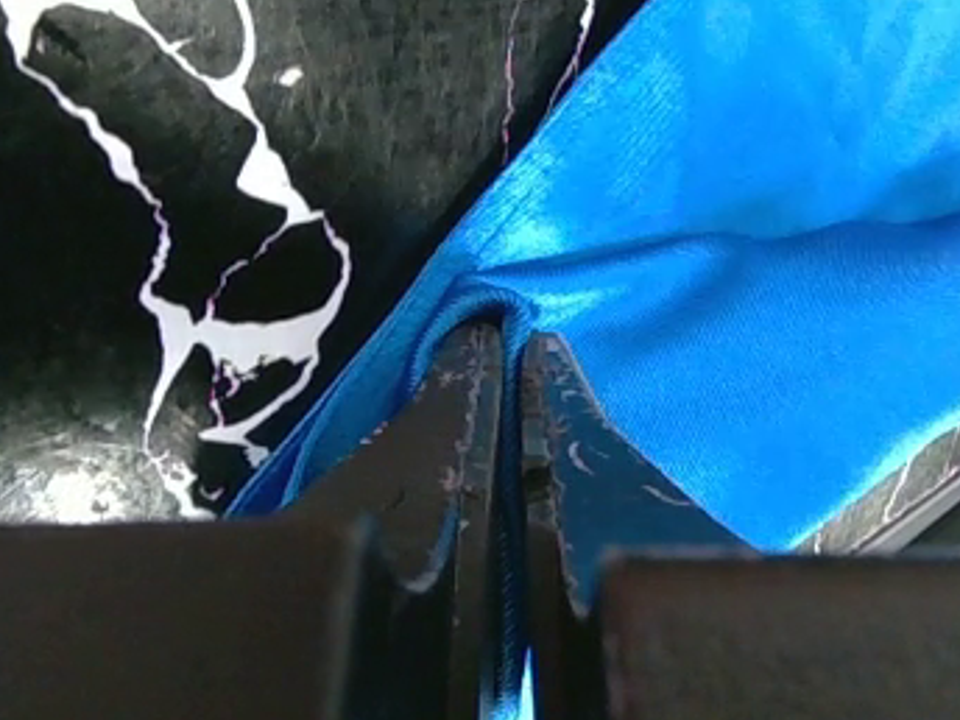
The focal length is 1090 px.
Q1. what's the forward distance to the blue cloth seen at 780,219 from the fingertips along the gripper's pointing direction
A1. 36mm.

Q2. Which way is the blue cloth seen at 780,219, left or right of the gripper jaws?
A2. Right.

